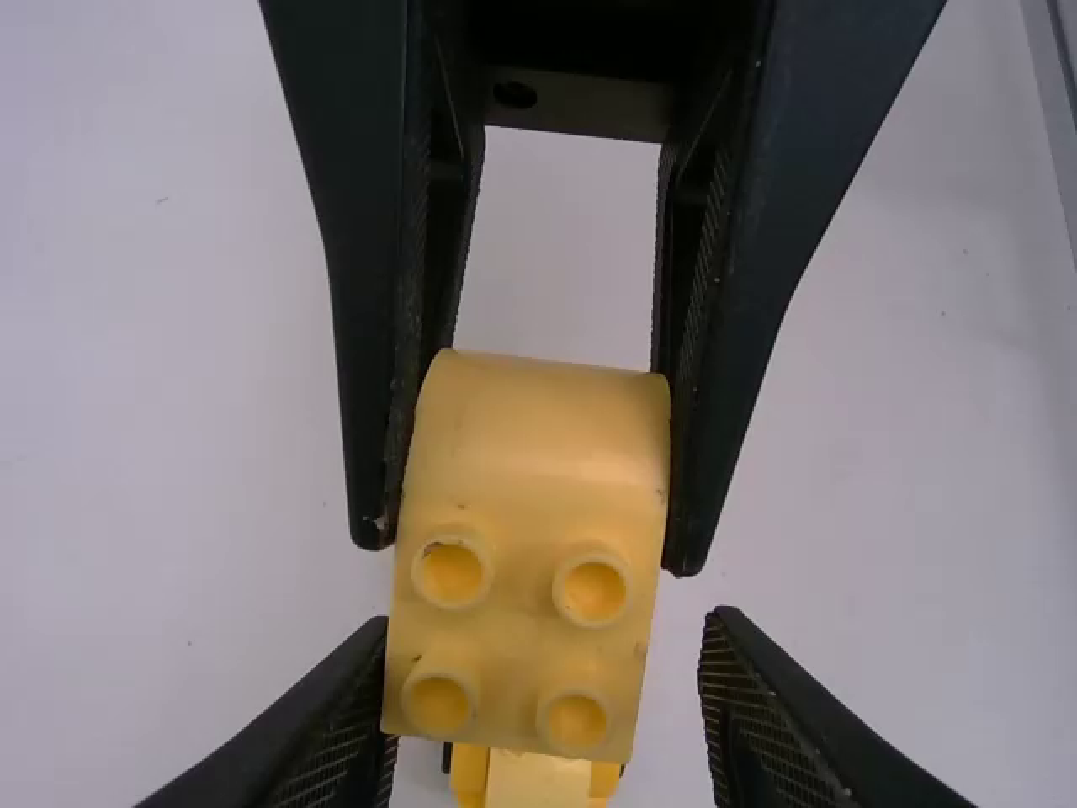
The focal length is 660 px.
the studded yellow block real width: 0.031 metres.
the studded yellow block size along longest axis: 0.048 metres.
